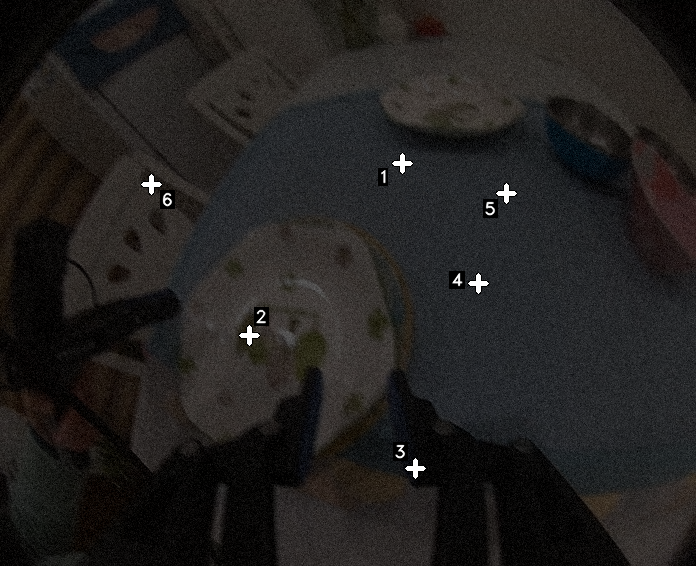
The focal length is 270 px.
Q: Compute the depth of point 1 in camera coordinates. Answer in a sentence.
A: I'd estimate 9.6 inches.
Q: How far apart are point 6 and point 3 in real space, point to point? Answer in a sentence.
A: It's about 21.1 inches.
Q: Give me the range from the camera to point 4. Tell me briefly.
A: Close to 6.9 inches.
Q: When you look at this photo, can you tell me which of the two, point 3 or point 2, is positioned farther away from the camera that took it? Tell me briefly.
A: point 2
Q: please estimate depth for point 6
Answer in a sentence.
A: The camera is 13.5 inches from point 6.
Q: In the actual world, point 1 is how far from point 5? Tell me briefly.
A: approx 4.3 inches
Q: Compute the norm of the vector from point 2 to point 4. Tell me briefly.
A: Roughly 7.3 inches in a straight line.
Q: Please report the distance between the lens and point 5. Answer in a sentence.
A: It's 7.7 inches away.
